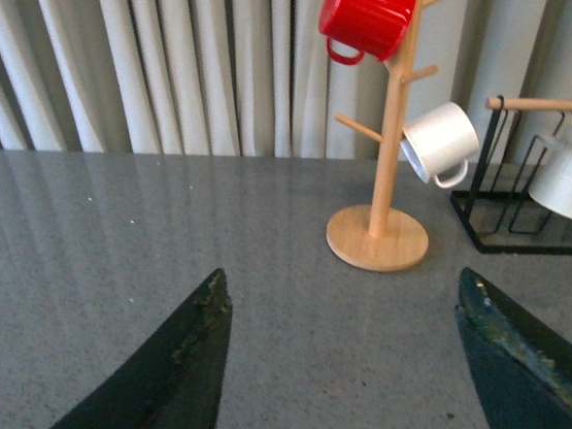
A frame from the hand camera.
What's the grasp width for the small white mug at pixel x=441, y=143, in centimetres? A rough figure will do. 8
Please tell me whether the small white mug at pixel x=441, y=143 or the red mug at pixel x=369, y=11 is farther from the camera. small white mug
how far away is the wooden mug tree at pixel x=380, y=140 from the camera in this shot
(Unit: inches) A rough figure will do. 18
